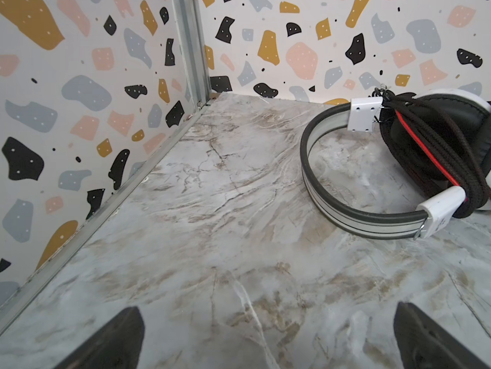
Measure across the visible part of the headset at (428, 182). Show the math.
Physical span ~ 13.9 cm
Edge pixels: (427, 236), (432, 90)
Span in the image = sqrt((432 - 427)**2 + (236 - 90)**2) = 146 px
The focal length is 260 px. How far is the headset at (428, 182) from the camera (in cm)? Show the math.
Depth = focal length * physical span / span in the image = 260 * 13.9 / 146 = 24.8 cm
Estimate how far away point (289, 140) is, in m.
0.369
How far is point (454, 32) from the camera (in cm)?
38.4
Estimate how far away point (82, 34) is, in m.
0.293
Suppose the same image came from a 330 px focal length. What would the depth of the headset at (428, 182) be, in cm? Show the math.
Depth = focal length * physical span / span in the image = 330 * 13.9 / 146 = 31.4 cm
